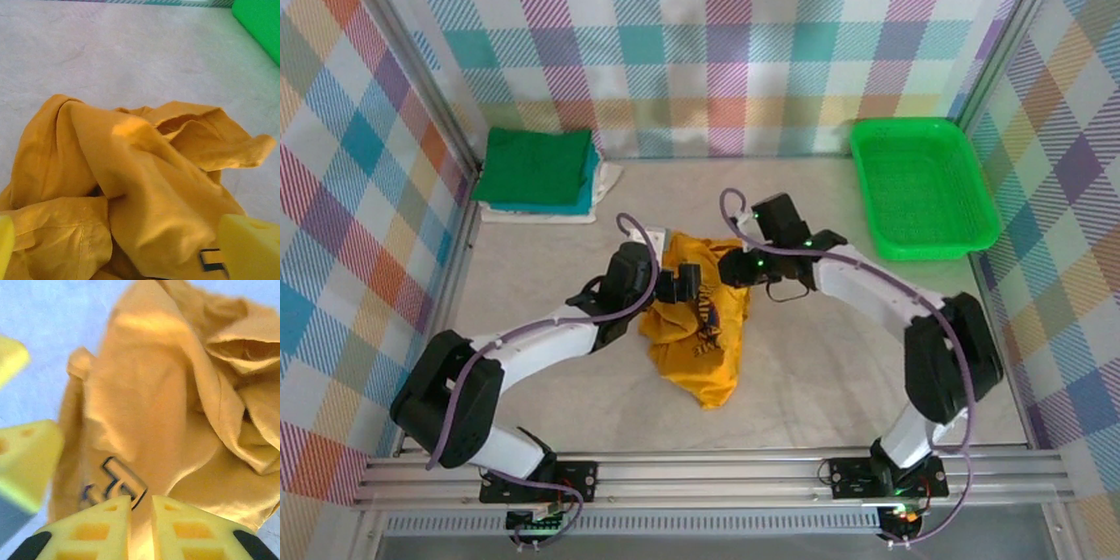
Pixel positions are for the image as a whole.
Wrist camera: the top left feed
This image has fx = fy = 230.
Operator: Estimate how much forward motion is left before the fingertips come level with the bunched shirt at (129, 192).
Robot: Roughly 7.5 centimetres ahead of the tips.
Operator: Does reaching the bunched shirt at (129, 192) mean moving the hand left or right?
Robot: Confirmed: right.
